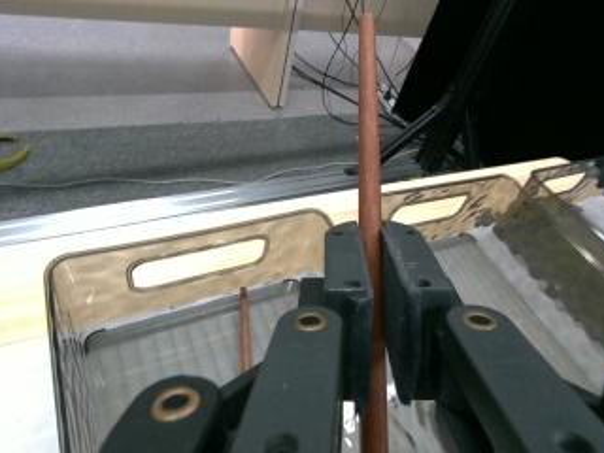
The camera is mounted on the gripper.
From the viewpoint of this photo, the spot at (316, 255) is 29 cm away.
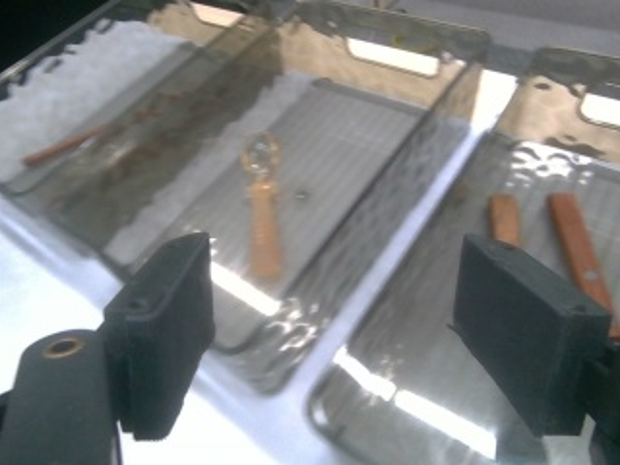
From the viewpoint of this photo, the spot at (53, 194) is 26 cm away.
